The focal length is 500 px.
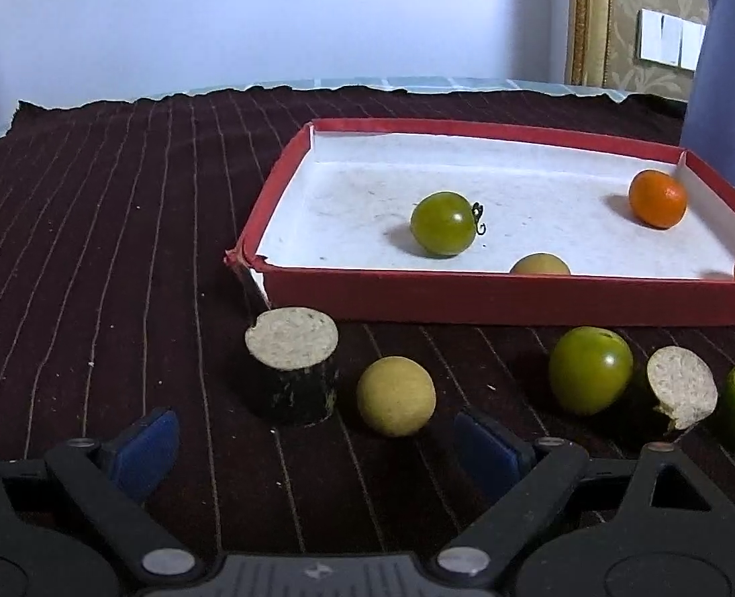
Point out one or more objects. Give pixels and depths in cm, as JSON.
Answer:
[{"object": "yellow fruit", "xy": [395, 395], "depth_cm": 16.5}, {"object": "stem", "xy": [478, 212], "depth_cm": 25.8}]

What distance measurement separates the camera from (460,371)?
200mm

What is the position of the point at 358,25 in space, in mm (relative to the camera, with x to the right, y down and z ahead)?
(-6, -481, 795)

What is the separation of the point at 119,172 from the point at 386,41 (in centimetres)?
61.8

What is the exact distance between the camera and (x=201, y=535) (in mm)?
138

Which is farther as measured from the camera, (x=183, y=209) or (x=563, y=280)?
(x=183, y=209)

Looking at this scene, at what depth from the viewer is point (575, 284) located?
199 millimetres

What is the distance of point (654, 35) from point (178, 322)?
858 millimetres

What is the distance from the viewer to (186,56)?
82.7 cm

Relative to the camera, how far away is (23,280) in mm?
245

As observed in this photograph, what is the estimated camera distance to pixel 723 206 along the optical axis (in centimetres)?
29.6

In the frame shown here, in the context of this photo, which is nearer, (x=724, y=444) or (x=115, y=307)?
(x=724, y=444)

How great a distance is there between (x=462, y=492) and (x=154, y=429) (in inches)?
3.88

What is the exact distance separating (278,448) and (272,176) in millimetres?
158

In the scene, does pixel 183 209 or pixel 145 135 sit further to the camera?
pixel 145 135

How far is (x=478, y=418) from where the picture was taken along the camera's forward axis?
0.122 meters

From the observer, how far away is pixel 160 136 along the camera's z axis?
436mm

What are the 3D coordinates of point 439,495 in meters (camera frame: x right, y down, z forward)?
(0.024, 0.064, 0.153)
